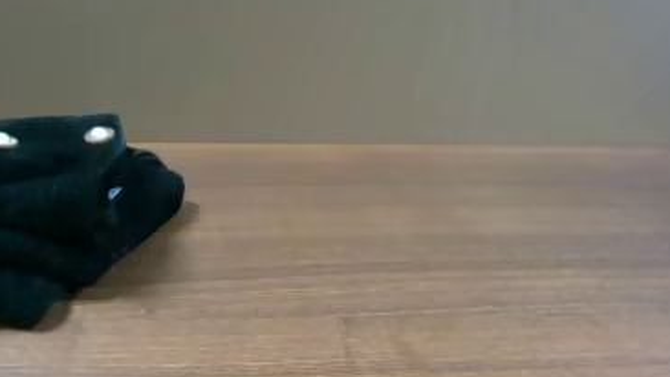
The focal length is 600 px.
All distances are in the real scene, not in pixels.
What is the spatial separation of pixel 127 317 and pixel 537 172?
1.392 ft

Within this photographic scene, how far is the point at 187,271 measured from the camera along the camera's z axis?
1.338ft

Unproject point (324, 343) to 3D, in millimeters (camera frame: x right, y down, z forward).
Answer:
(-7, 94, 358)

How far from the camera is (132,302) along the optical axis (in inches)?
14.57

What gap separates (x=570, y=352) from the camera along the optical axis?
377 mm

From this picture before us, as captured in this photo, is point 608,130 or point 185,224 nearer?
point 185,224

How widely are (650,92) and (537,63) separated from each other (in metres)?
0.135

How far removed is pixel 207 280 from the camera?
399 mm

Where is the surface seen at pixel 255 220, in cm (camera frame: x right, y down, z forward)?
(-6.6, 2.6, 47.9)

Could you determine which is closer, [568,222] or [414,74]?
[568,222]

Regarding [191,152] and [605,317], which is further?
[191,152]

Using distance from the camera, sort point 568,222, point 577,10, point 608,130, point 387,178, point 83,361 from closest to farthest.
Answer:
point 83,361, point 568,222, point 387,178, point 577,10, point 608,130

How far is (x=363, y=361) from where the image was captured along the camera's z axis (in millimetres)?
348

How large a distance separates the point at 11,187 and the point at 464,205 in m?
0.365

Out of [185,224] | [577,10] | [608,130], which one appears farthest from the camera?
[608,130]

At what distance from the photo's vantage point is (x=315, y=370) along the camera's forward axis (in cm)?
33.6

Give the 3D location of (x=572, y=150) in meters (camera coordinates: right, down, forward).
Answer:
(0.250, -0.039, 0.673)

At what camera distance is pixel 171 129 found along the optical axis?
0.596 meters

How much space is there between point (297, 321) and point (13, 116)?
385 millimetres

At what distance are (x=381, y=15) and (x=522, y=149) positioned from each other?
0.212m

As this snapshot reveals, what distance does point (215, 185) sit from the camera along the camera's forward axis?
0.525 metres

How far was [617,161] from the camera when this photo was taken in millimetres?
659

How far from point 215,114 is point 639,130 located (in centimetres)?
46.0
